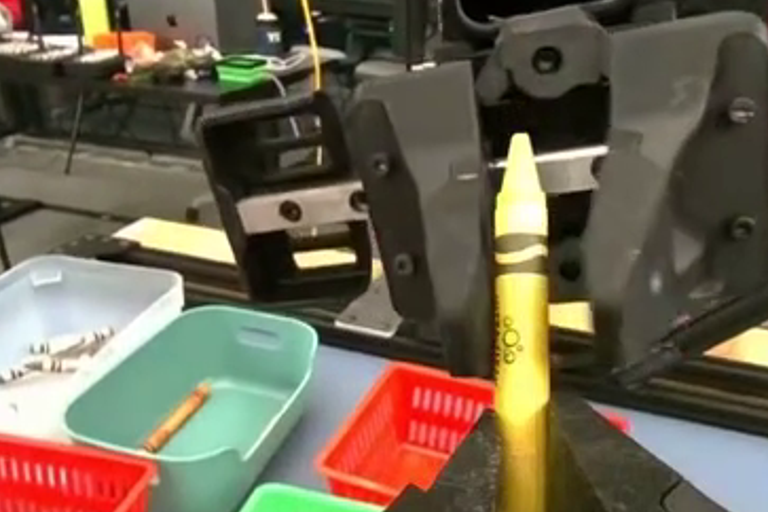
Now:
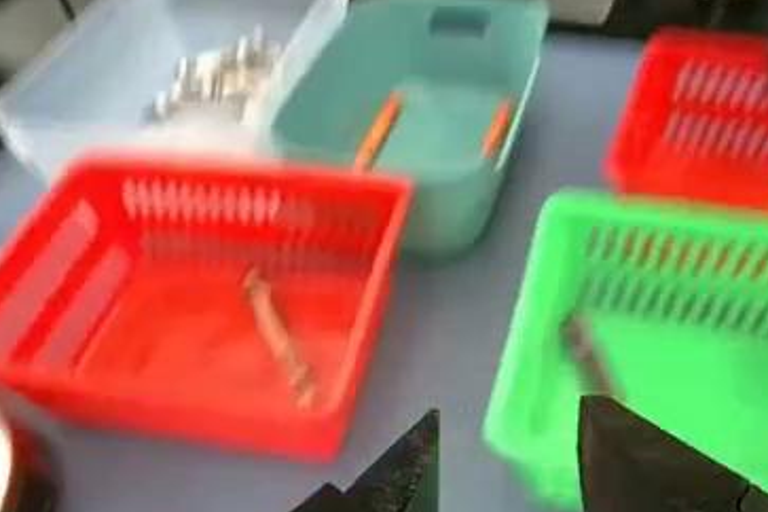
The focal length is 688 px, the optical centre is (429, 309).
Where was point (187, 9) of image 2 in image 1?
[52, 302]
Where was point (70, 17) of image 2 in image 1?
[6, 267]
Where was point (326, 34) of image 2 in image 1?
[139, 342]
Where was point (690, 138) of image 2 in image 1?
[422, 443]
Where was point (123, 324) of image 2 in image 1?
out of view
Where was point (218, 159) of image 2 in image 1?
[11, 433]
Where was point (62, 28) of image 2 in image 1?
out of view
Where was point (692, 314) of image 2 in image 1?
out of view
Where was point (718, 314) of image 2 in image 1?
out of view
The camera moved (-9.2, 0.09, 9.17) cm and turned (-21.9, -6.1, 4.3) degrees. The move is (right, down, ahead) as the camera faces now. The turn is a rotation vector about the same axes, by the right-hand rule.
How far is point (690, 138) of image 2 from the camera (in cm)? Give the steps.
Same point in image 1: (422, 443)
Lens distortion: small
Corrected for the turn = (422, 443) rotated by (21.9, 6.1, -4.3) degrees = (496, 174)
Disparity in x = 496 - 690 = -194 px
Pixels from centre = 496 - 429 = 67 px
Depth = (focal length · move right - pixels from centre · move ahead) / disparity = (688 · (-9.2) - 67 · 9.17) / (-194) = (-6329.6 - 614.39) / (-194) = -6943.99 / (-194) = 35.8 cm
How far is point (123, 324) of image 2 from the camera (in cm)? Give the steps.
Same point in image 1: out of view, so can't triangulate
Depth ≈ 30.7 cm
